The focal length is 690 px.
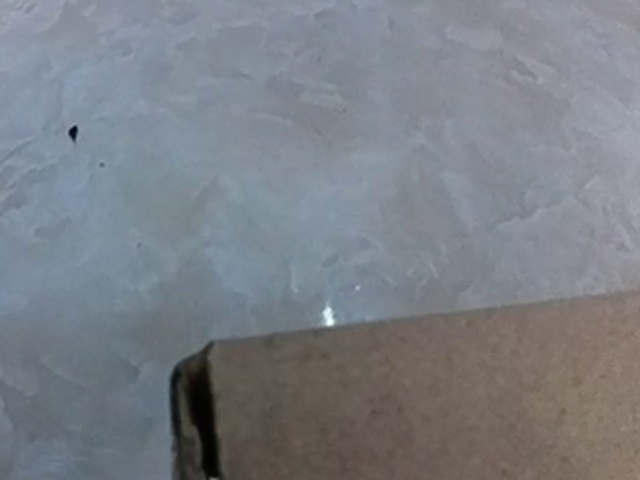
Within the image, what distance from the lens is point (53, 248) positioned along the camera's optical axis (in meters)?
0.196

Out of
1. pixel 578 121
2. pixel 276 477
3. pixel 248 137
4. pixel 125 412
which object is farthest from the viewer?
pixel 578 121

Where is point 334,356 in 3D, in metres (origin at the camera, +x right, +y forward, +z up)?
(0.001, 0.062, -0.011)

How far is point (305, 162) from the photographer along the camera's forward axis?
0.743 ft

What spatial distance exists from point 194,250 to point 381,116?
0.086 metres

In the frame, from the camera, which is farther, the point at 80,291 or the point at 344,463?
the point at 80,291

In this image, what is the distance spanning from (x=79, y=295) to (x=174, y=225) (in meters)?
0.036

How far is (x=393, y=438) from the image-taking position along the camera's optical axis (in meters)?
0.058

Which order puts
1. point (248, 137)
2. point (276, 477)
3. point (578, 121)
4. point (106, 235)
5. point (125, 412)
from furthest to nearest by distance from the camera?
point (578, 121), point (248, 137), point (106, 235), point (125, 412), point (276, 477)

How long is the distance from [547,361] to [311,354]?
2.3 centimetres

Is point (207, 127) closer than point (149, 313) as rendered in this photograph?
No

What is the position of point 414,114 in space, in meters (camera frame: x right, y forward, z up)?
(0.034, 0.246, 0.046)

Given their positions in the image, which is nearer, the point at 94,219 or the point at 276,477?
the point at 276,477

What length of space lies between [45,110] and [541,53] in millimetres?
199

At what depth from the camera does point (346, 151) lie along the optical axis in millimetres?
232

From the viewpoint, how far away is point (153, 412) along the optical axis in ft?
0.570

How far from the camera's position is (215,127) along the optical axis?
0.230 metres

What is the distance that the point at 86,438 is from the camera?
0.167 metres

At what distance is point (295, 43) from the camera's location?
0.259 meters

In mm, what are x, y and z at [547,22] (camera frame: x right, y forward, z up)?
(104, 293, 99)

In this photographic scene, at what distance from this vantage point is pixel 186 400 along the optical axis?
6.0 cm

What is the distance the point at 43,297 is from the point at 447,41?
0.184m

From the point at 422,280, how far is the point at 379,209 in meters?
0.028
